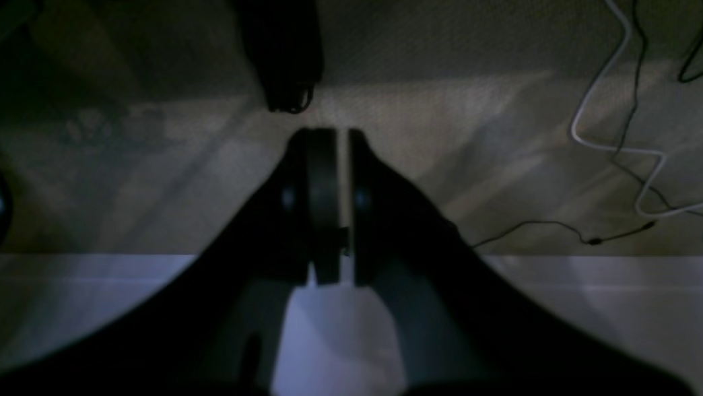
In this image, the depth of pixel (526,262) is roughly 1167 mm.
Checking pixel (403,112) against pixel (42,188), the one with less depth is pixel (403,112).
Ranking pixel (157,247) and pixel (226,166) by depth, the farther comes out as pixel (157,247).
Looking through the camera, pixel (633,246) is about 1092 mm away.
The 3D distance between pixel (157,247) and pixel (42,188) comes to 367 mm.
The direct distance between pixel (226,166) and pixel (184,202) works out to 219 mm.
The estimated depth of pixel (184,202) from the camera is 1007 mm.
